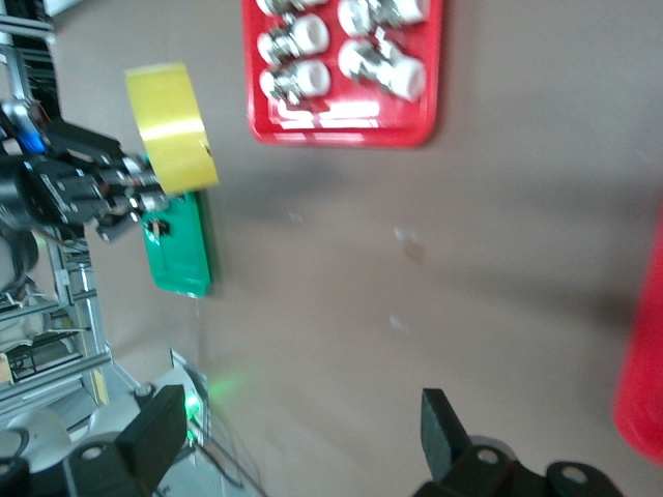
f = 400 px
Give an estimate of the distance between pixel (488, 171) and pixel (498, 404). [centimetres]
About 28.3 cm apart.

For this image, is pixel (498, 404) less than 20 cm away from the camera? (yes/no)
no

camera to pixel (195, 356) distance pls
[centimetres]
Somewhere near 105.1 cm.

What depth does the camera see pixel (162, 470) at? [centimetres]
Approximately 13.0 cm.

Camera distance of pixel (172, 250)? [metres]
Close to 0.978 m.

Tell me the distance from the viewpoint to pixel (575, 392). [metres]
It's 0.424 m away.

